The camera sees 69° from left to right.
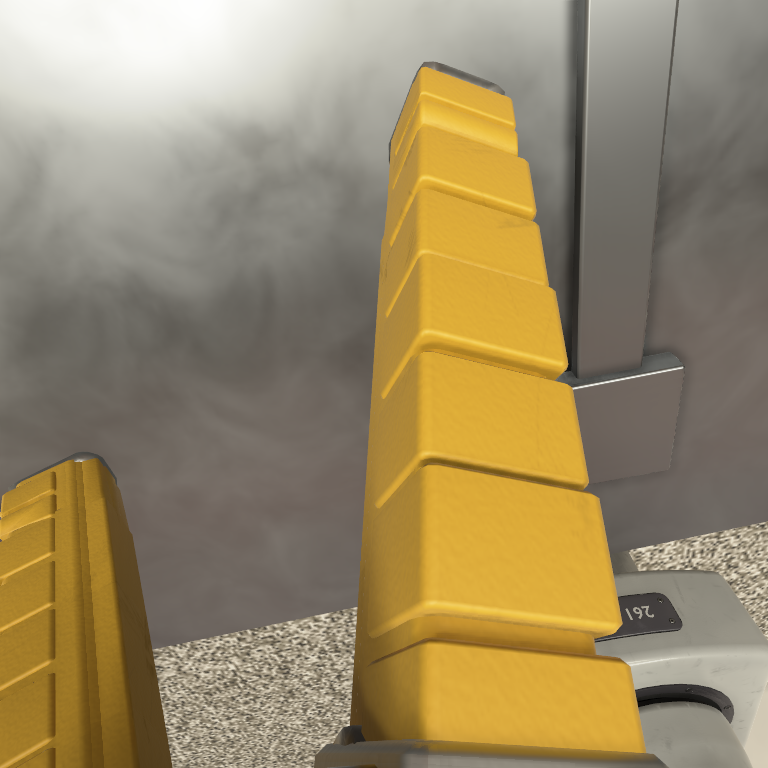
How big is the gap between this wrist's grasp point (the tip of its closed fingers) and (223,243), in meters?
0.14

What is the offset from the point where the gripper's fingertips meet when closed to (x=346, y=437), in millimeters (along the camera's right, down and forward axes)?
(-10, 23, 175)

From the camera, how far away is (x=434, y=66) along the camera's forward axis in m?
0.09

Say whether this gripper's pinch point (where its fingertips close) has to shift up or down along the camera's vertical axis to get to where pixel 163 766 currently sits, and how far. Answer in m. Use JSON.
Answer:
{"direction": "down", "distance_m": 0.049}

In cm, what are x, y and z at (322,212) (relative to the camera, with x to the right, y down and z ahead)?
(-2.7, -7.5, 24.5)

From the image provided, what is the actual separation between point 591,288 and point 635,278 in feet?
0.07

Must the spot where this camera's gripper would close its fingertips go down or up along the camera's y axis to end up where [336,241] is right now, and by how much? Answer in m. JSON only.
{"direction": "up", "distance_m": 0.072}

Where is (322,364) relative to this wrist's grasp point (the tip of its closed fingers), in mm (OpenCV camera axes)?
(-20, -17, 147)

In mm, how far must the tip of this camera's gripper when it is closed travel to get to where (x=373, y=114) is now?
143

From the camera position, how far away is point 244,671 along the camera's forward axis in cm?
194.3

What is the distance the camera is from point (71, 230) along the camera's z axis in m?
0.24

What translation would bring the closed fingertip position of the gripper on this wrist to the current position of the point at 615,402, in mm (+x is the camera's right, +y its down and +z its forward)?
(135, 3, 157)

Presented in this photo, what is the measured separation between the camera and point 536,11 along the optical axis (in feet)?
0.69

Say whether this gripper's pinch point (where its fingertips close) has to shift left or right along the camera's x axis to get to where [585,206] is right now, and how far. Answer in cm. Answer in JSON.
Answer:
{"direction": "right", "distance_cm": 9.9}

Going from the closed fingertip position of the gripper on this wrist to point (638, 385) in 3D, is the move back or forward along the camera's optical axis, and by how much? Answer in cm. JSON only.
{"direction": "forward", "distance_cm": 15.2}

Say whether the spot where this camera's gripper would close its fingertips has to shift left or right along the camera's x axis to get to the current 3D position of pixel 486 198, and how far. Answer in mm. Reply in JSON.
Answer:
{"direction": "right", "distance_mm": 25}

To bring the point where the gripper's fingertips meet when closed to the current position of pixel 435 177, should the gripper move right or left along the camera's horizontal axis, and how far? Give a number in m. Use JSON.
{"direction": "right", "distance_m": 0.018}

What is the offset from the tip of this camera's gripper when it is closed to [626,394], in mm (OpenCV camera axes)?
(140, -2, 155)

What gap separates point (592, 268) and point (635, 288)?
26 millimetres

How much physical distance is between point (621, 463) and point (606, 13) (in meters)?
0.22
